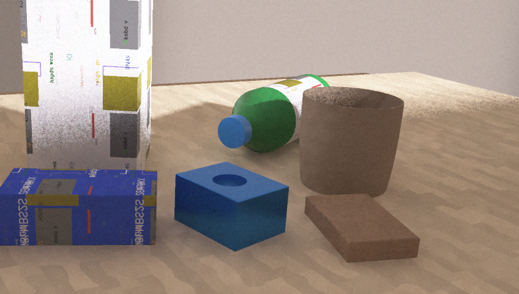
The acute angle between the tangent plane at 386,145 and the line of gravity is 2 deg.
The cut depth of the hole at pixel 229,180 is 4 mm.
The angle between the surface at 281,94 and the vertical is 63 deg.
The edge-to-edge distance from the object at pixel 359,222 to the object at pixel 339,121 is 22 mm.
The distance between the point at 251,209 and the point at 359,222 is 80 mm.
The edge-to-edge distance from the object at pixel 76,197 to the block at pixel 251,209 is 13 mm.
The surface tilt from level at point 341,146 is 88 deg.
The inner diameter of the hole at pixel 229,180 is 25 mm.
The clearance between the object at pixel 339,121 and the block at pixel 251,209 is 78 mm.
